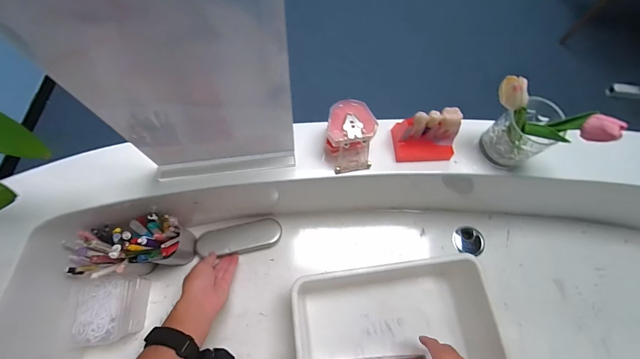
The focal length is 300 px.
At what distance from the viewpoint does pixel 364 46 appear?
55.31 inches

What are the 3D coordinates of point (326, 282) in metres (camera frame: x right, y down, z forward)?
(0.013, 0.203, 0.586)

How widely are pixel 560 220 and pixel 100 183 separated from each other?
918 millimetres

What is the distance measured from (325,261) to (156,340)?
0.324 m

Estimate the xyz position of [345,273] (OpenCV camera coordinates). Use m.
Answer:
(0.043, 0.158, 0.500)

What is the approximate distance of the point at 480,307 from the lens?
1.687 ft

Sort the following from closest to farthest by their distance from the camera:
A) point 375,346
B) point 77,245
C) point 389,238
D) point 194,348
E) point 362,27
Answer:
point 194,348, point 77,245, point 375,346, point 389,238, point 362,27

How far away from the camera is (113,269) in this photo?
481 millimetres

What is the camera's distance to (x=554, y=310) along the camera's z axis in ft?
1.973

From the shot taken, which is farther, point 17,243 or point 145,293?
point 145,293

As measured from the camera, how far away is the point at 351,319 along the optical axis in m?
0.572

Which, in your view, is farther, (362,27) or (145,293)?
(362,27)

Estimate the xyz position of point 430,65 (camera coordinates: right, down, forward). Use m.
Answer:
(0.530, -0.545, 1.428)

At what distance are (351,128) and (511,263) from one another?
1.576 ft

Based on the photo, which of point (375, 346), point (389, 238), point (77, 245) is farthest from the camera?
point (389, 238)

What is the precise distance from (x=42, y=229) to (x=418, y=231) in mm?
651

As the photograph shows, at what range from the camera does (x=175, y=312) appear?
1.425 feet

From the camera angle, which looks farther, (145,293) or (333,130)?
(145,293)

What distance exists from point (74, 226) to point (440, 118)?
57.9 cm

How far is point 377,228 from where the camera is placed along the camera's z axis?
653mm

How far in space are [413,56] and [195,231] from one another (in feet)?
4.217

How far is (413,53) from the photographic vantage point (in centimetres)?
143.4

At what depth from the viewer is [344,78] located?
144.6cm
